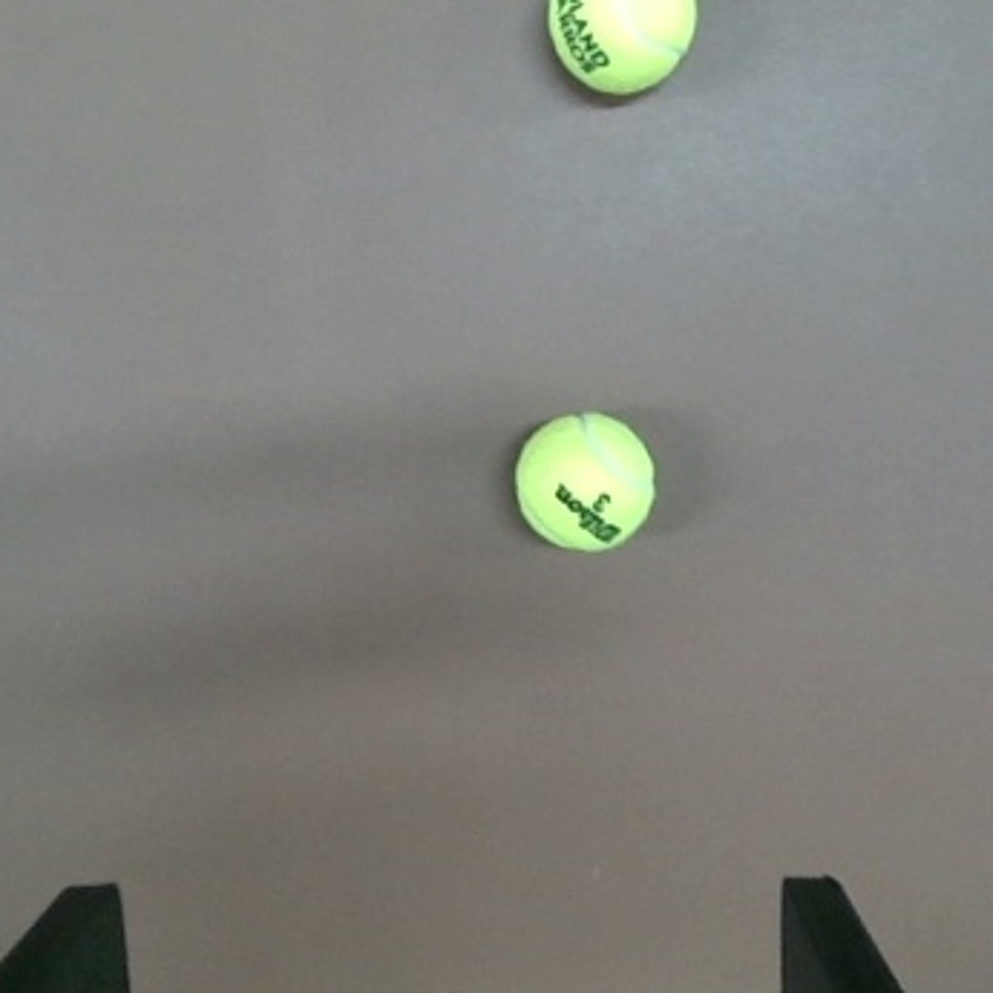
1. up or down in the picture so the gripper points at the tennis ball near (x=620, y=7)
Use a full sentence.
Pointing the TCP at the tennis ball near (x=620, y=7) means moving it in the image up.
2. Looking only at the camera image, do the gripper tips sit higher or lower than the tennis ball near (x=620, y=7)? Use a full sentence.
The gripper tips are lower in the camera image.
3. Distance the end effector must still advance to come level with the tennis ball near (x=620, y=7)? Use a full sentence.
The gripper's remaining advance to be level with the tennis ball near (x=620, y=7) is 351 millimeters.
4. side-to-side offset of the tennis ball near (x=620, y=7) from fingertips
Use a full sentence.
Laterally, the tennis ball near (x=620, y=7) lies away from the gripper tips by 55 millimeters to the right.
